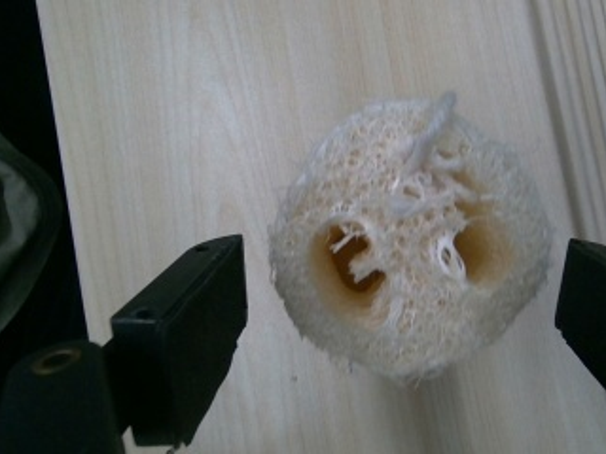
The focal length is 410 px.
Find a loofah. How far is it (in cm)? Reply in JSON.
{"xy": [409, 235], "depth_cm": 8.9}
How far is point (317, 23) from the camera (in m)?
0.173
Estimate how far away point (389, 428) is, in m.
0.166
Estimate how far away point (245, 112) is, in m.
0.173
